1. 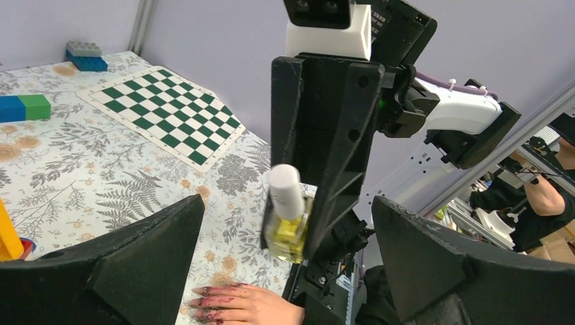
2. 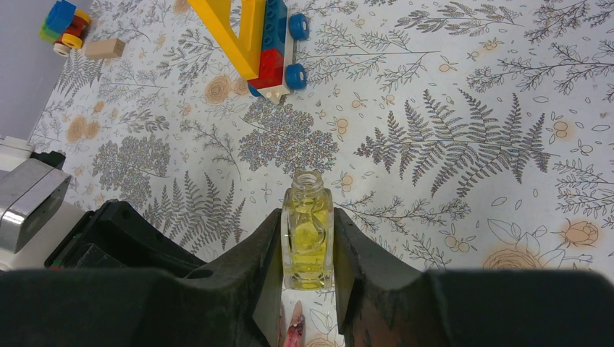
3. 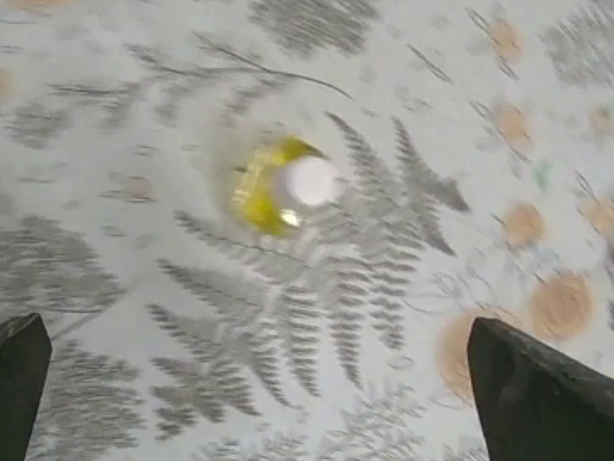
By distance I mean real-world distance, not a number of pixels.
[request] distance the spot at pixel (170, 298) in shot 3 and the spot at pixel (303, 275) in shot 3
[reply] About 2.1 inches.
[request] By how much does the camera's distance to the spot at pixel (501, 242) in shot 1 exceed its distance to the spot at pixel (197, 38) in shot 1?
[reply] Roughly 16.3 inches.
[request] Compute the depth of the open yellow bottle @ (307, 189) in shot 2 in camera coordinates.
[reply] 5.1 inches from the camera.
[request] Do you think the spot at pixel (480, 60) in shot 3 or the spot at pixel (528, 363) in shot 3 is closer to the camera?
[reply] That's the spot at pixel (528, 363) in shot 3.
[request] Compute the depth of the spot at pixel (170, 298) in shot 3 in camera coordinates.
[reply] It's about 11.1 inches away.
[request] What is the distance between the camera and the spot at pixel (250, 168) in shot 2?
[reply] 13.8 inches from the camera.
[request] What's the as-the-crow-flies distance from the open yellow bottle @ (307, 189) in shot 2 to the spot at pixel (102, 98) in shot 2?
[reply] 19.7 inches or so.
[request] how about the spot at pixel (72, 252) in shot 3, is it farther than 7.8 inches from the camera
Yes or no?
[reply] Yes
